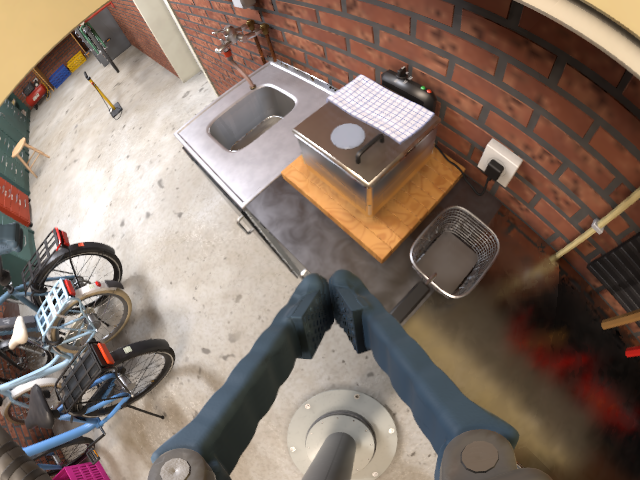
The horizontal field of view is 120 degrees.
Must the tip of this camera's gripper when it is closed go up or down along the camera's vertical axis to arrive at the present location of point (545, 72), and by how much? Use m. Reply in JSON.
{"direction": "up", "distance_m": 0.309}

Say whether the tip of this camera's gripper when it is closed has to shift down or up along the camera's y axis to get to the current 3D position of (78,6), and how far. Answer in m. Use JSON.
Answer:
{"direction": "up", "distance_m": 0.318}

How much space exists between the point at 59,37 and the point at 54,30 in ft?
0.042

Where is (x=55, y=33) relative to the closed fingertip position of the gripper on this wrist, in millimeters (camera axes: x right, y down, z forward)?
(-332, -286, 37)

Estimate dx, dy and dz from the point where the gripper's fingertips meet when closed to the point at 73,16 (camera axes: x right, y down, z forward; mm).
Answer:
(-310, -307, 41)

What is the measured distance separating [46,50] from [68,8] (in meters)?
0.059

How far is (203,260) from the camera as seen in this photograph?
5.842 feet

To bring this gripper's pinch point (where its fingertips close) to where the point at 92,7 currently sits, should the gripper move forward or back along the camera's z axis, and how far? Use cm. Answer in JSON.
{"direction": "forward", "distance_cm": 5.1}

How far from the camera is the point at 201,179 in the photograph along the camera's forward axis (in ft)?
6.659

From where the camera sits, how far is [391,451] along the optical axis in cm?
118.9

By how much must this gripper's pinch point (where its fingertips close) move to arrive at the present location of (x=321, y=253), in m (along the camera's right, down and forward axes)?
(-0.003, 0.000, 0.539)

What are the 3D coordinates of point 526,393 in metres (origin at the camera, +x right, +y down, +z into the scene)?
(0.458, 0.341, 0.509)

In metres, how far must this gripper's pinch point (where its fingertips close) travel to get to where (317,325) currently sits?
0.028

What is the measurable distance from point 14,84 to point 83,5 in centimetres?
13.1

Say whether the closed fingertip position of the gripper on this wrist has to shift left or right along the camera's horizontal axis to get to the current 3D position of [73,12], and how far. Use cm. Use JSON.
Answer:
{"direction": "left", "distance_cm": 30.9}

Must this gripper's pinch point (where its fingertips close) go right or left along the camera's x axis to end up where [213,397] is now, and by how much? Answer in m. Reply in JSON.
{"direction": "left", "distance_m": 0.043}

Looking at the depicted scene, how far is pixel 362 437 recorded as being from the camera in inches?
45.79

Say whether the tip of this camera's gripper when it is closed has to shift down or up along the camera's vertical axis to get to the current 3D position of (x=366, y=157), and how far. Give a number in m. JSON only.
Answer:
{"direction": "up", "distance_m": 0.190}

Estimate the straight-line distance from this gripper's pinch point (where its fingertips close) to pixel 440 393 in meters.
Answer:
0.102

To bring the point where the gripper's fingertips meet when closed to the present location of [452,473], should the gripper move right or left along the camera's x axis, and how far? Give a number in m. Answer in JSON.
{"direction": "right", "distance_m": 0.023}
